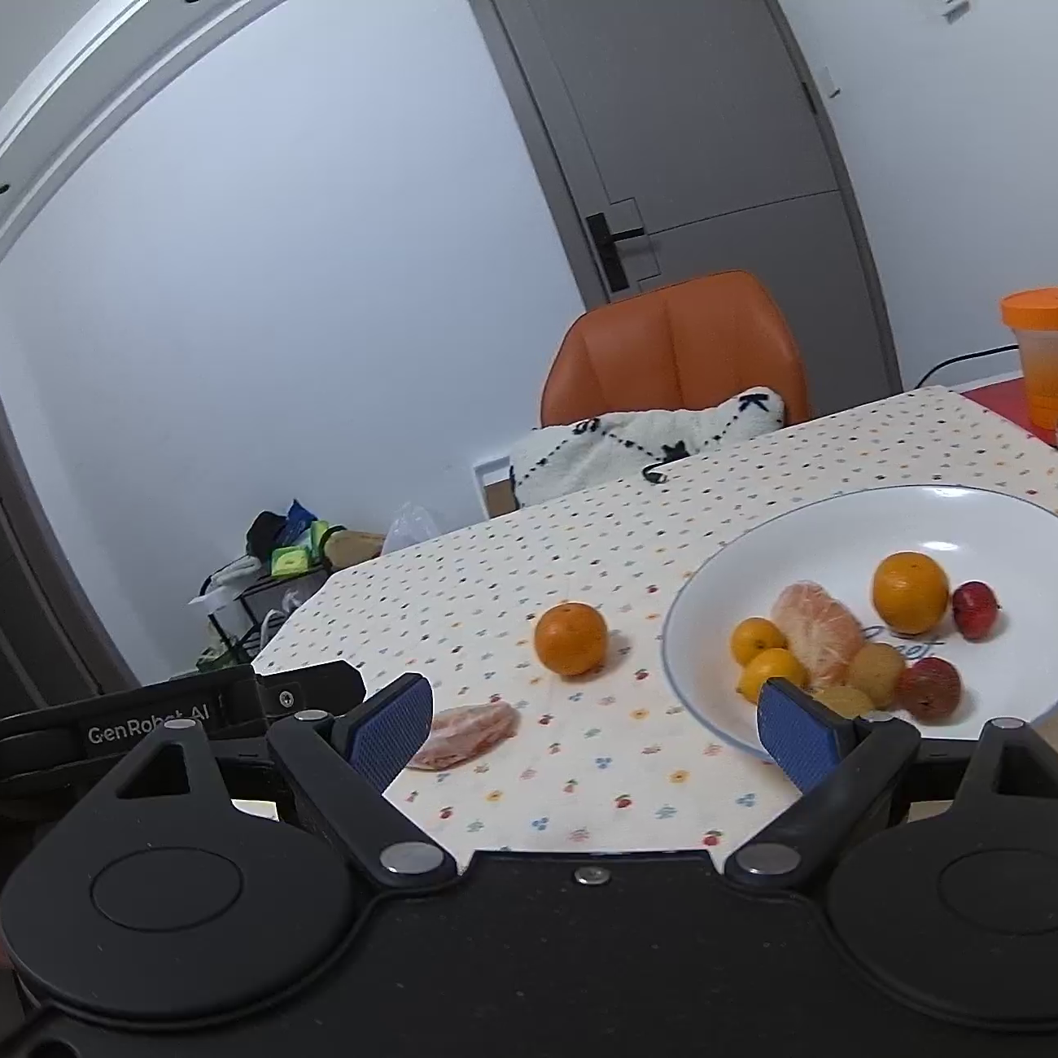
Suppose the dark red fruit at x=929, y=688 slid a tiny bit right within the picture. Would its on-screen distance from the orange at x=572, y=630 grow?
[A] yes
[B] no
A
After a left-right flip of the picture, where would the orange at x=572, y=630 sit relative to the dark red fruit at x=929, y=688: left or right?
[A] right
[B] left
A
